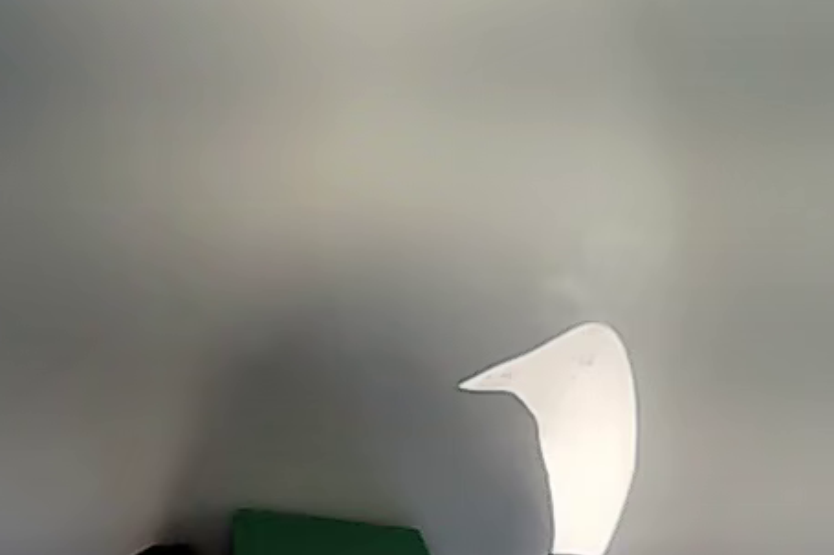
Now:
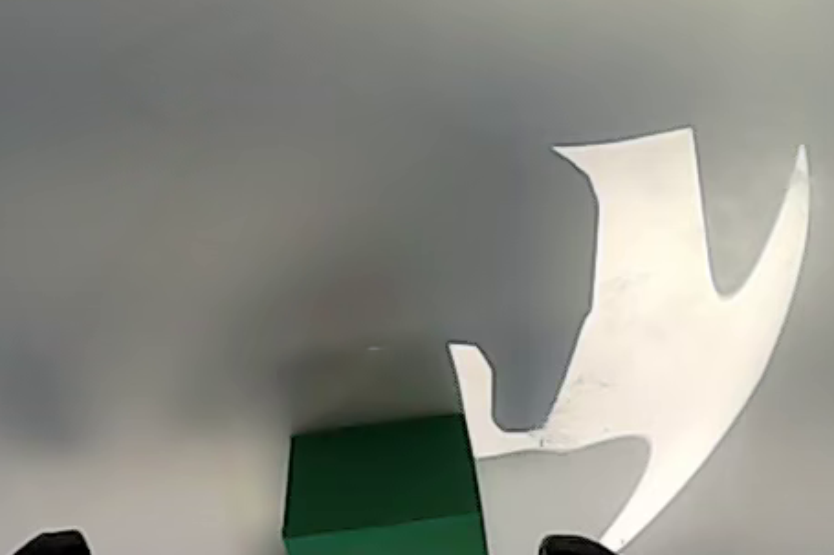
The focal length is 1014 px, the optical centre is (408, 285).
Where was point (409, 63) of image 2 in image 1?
[252, 167]
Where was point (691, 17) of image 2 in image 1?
[523, 35]
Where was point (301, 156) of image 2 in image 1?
[175, 288]
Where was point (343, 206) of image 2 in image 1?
[230, 326]
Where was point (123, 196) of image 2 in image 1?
[20, 373]
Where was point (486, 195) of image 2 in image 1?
[368, 276]
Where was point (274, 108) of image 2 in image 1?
[135, 249]
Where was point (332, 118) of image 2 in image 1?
[193, 242]
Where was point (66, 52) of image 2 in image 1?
out of view
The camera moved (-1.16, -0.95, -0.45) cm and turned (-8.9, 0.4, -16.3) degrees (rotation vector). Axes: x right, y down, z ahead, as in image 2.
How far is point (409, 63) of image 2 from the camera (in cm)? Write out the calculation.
In image 1: (252, 167)
Lens distortion: small
Without the rotation = (252, 167) rotated by (8.9, -0.4, 16.3) degrees = (303, -37)
Disparity in x = 303 - 409 = -106 px
Pixels from centre = 303 - 408 = -105 px
Depth = (focal length * move right - pixels from centre * move ahead) / disparity = (1014 * (-1.16) - (-105) * (-0.45)) / (-106) = (-1176.24 - 47.25) / (-106) = -1223.49 / (-106) = 11.5 cm
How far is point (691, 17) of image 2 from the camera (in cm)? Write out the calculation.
In image 1: (523, 35)
Lens distortion: too large to triangulate
Depth by eye ≈ 11.7 cm
